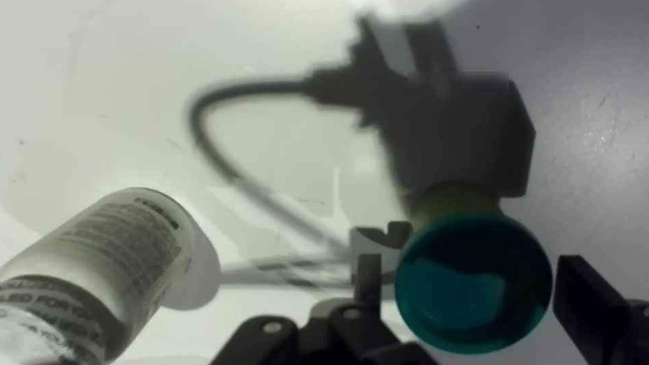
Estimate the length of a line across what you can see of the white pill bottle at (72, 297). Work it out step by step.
Physical size ≈ 4.5 cm
Edges: (30, 246), (120, 355)
Apparent size = sqrt((120 - 30)^2 + (355 - 246)^2) = 141 px
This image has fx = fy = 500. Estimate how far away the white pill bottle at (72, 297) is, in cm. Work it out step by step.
Depth = focal length * physical size / apparent size = 500 * 4.5 / 141 = 16.0 cm
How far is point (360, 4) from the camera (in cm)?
17.8
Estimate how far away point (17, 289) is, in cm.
14.3
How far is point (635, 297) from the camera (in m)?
0.220
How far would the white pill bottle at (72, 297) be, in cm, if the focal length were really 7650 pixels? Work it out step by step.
Depth = focal length * physical size / apparent size = 7650 * 4.5 / 141 = 244.1 cm
